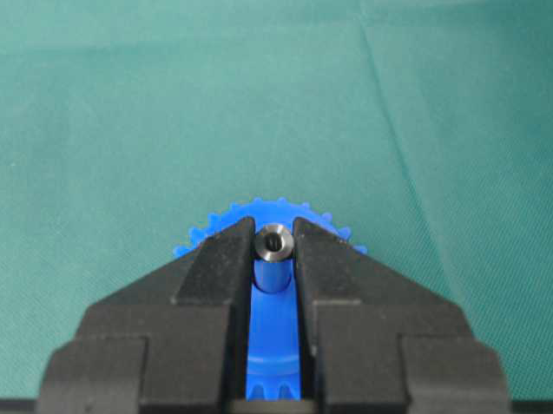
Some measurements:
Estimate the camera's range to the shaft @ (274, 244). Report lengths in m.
0.142 m, roughly.
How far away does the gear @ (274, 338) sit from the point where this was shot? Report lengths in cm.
The gear @ (274, 338) sits about 17.2 cm away.
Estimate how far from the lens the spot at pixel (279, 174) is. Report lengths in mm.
Maybe 268 mm.
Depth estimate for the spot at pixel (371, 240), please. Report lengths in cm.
I'd estimate 24.8 cm.
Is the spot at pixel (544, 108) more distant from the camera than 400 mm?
nope
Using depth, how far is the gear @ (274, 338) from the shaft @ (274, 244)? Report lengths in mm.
Looks like 43 mm.
